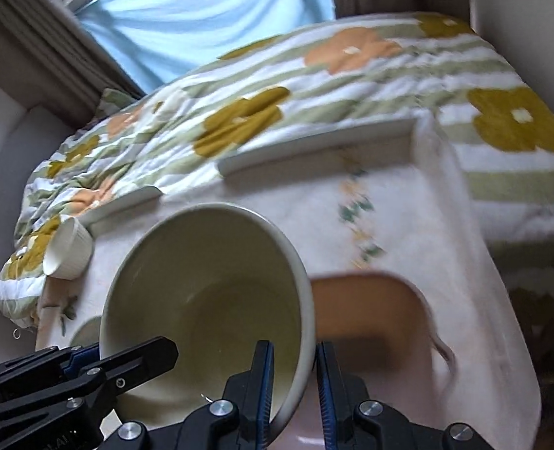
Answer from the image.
What's the z-distance of point 103,212 from the camera?
Answer:
46.8 cm.
checking depth order, point 41,243 or point 438,175 nearer the camera?
Answer:
Point 438,175.
Give me the difference in range between point 462,131 and point 82,230, the first being farther.
Answer:
8.2 cm.
If you stretched a string from point 369,263 straight to point 453,217, how long would it be?
Answer:
9.1 cm.
i need the depth for point 369,263
Answer:
26.5 cm.
How much distance separates the camera from point 453,217?
Answer:
23.4 cm.
Could you tell me how far apart point 82,230 and point 41,243 really are?
Answer:
62.9 cm.
